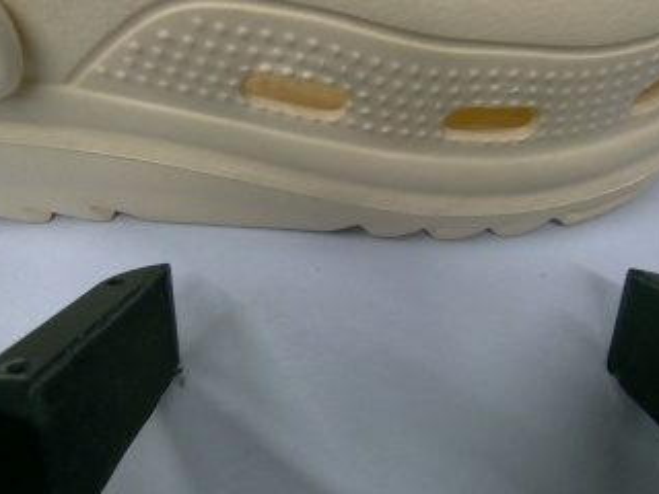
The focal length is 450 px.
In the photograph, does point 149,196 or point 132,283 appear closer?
point 132,283

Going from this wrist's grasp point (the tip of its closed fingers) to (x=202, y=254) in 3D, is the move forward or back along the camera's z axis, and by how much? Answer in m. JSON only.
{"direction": "forward", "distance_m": 0.025}

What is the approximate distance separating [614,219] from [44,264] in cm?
17.6

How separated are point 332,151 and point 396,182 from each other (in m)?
0.019

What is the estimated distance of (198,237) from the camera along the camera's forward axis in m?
0.140

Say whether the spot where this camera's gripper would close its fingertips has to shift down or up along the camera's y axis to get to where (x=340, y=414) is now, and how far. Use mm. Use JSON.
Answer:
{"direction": "down", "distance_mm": 36}

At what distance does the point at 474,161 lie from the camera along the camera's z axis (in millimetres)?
107

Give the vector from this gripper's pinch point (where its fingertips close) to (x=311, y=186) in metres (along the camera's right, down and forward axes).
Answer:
(-0.018, -0.022, 0.007)

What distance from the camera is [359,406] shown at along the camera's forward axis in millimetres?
114

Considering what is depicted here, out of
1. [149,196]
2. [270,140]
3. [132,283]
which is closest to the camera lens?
[132,283]

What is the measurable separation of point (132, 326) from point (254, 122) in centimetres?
5.1

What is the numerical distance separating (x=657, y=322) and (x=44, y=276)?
0.512ft

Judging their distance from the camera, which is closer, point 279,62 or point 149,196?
point 279,62

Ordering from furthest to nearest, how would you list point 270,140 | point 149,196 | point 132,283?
point 149,196, point 270,140, point 132,283

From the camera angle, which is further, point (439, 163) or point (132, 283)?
point (439, 163)

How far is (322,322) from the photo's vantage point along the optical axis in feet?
0.409

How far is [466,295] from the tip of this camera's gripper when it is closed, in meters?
0.030

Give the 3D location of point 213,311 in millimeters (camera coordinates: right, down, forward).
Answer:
(-33, 18, 128)

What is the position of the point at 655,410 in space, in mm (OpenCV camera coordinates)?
(60, 30, 79)

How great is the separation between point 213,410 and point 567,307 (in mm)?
100

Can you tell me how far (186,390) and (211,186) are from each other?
0.179ft

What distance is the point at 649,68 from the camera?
90mm

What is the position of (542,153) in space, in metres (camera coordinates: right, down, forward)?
(0.053, -0.023, 0.108)

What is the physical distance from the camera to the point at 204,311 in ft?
0.421

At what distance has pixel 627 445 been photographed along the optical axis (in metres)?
0.106

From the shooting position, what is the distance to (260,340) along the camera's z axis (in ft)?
0.405

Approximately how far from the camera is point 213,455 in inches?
4.36
